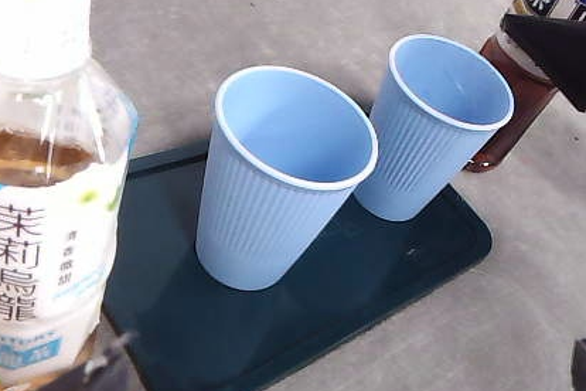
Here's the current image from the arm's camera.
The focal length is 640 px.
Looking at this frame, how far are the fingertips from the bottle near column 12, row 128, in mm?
approx 114 mm
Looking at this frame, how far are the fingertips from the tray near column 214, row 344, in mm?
approx 239 mm
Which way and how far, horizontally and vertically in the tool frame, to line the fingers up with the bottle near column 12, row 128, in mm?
left: 90 mm, up: 31 mm
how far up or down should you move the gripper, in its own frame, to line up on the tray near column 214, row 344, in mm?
down: 119 mm
